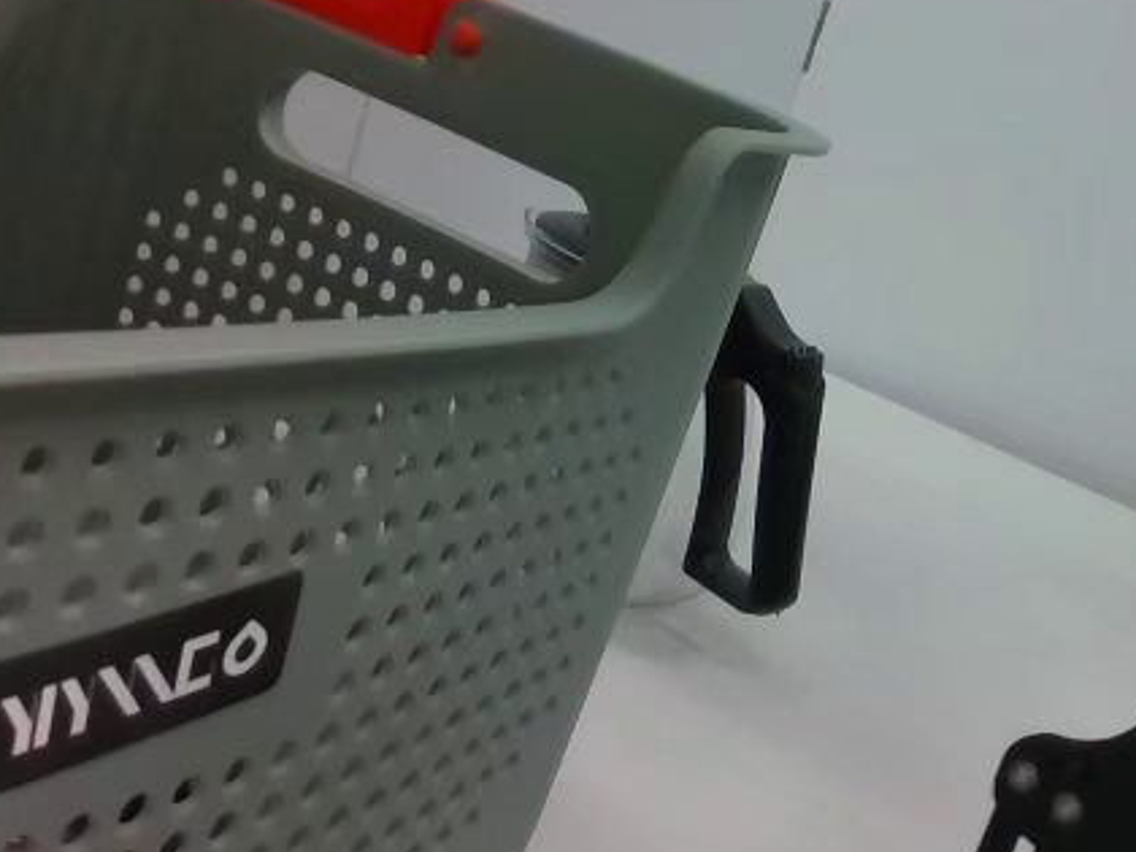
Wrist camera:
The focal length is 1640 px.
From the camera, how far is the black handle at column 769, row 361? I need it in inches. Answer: 21.0
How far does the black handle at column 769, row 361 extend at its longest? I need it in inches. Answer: 4.1
